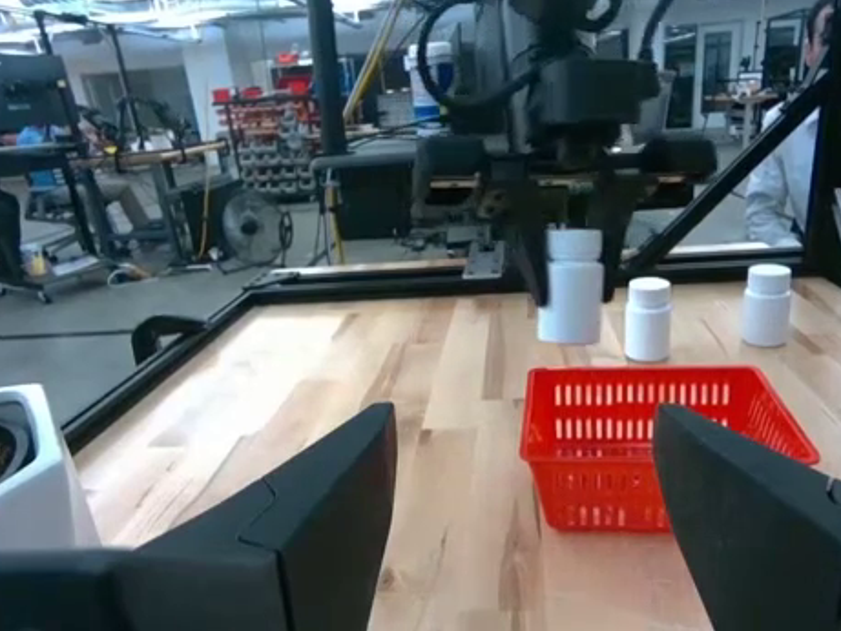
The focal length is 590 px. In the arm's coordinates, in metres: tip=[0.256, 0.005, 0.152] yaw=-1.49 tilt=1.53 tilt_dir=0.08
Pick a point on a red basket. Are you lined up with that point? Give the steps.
Red basket: pixel (588, 427)
Going straight down, the gripper lands: below the image
Offset right in the image: about 0.067 m
Offset up in the image: about 0.303 m
Image right, in the arm's axes = (cos(yaw), sin(yaw)) = (cos(-1.49), sin(-1.49)) = (0.081, -0.997)
Image up, in the arm's axes = (-sin(yaw), cos(yaw)) = (0.997, 0.081)
Move = offset right * image right + offset up * image up = 0.067 * (0.081, -0.997) + 0.303 * (0.997, 0.081) = (0.308, -0.042) m
Target = tip + move = (0.256, 0.005) + (0.308, -0.042) = (0.564, -0.037) m
Distance to move = sqrt(0.308^2 + (-0.042)^2) = 0.311 m
Lined up (within 0.02 m)? 0.311 >= 0.02, so no
